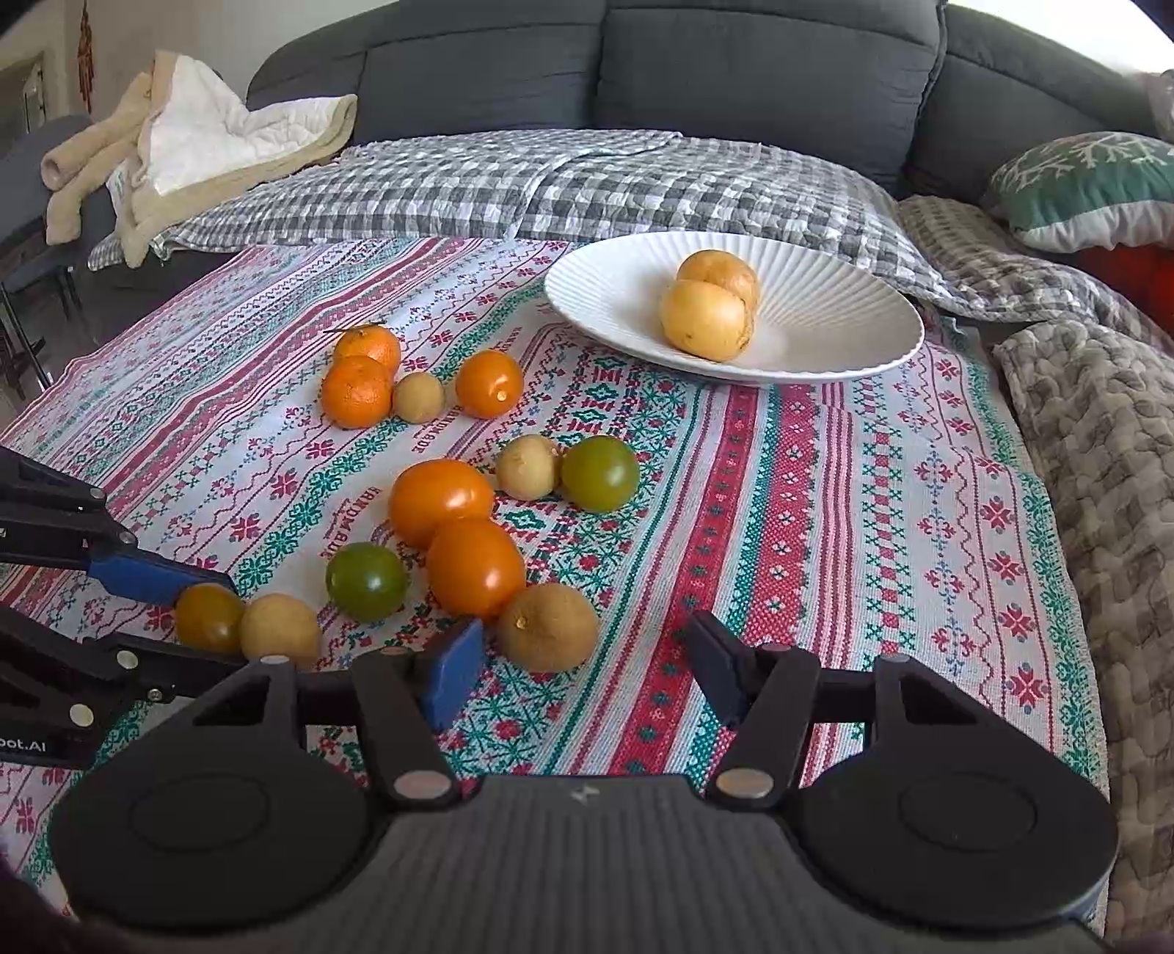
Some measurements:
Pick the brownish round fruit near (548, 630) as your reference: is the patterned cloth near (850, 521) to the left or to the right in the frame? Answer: Right.
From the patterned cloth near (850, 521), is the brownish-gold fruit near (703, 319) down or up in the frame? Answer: Up.
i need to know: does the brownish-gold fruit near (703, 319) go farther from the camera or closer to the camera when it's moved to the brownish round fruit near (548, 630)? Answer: Closer.
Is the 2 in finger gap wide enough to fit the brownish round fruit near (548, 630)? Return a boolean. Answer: True
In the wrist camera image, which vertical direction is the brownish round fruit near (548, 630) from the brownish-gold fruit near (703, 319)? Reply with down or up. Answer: Down.
